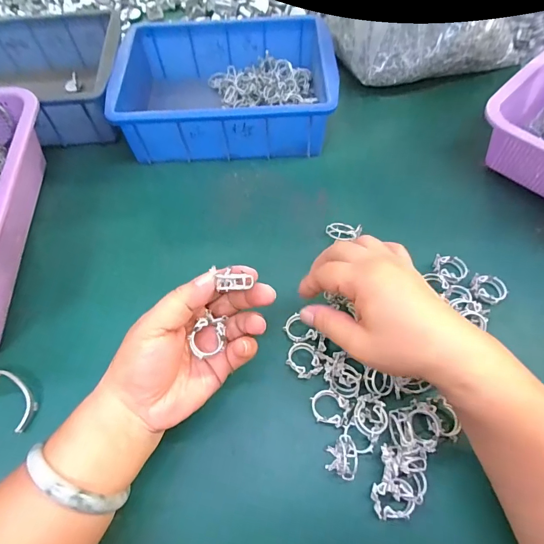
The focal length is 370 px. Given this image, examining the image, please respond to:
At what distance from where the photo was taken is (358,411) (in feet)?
0.928

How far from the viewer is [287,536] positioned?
0.850 ft

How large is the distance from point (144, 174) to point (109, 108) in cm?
7.7

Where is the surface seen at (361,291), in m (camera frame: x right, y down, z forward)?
(0.057, 0.012, 0.231)

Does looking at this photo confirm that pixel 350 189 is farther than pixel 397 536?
Yes

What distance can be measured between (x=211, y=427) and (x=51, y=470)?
11.4 cm

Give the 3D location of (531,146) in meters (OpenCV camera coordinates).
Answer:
(0.243, -0.118, 0.342)

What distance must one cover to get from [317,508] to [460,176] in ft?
1.190

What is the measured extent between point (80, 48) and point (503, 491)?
65.6cm

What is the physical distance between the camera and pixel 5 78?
1.674 feet

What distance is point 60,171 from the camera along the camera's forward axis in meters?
0.436

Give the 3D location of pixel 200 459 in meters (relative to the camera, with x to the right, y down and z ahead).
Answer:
(-0.056, 0.147, 0.286)

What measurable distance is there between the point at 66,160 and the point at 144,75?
0.160 meters

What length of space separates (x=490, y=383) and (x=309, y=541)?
0.547ft

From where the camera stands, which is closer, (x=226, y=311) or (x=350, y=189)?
(x=226, y=311)

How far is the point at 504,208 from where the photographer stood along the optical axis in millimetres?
384

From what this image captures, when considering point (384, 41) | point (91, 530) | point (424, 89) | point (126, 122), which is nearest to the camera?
point (91, 530)

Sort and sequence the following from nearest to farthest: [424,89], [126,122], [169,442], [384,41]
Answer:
[169,442] < [126,122] < [384,41] < [424,89]

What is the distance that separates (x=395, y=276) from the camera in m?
0.227

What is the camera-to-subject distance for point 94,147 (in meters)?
0.449

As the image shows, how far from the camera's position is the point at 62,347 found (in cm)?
33.5

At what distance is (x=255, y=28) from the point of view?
0.454 meters
